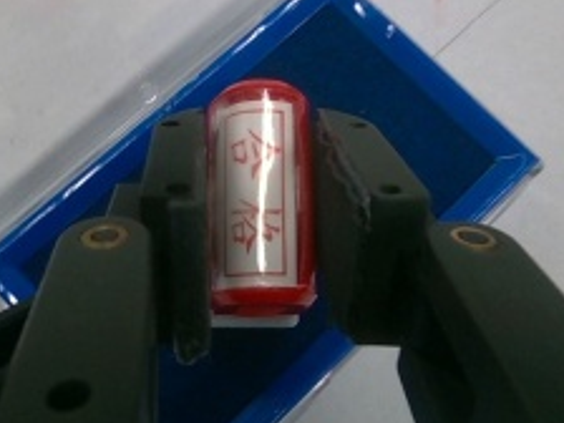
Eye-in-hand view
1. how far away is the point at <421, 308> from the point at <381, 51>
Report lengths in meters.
around 0.099 m
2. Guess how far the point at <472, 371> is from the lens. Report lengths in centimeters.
around 6.7 cm
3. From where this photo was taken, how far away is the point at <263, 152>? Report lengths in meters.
around 0.107 m
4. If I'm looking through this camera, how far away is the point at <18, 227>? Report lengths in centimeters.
around 13.6 cm
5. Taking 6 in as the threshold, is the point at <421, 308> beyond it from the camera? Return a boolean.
false
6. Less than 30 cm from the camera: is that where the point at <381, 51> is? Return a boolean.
true
